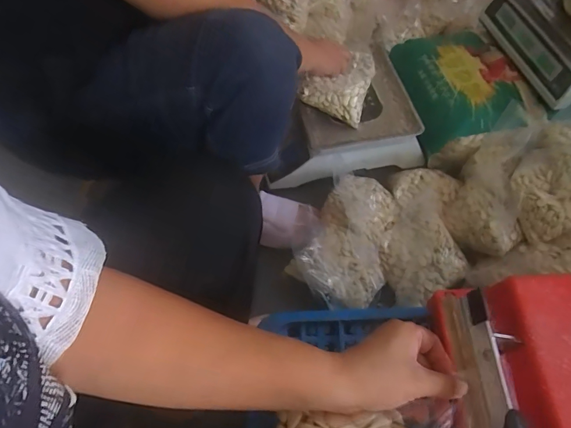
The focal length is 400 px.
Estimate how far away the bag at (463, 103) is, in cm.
89.7
